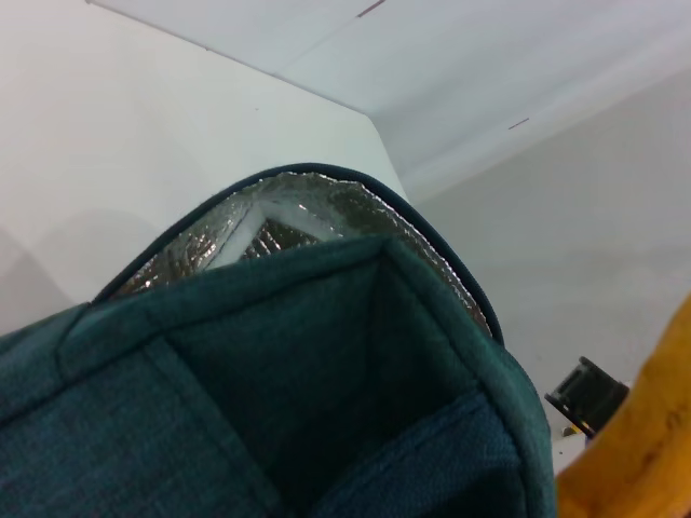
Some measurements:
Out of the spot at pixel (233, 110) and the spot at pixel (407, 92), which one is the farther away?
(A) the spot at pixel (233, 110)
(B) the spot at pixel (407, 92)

B

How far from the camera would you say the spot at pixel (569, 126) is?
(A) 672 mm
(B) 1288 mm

B

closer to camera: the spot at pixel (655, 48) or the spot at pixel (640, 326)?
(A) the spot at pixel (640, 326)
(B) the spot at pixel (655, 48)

B

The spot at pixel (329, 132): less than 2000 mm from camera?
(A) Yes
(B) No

A

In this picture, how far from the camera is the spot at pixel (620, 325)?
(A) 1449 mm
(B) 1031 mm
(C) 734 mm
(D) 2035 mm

A

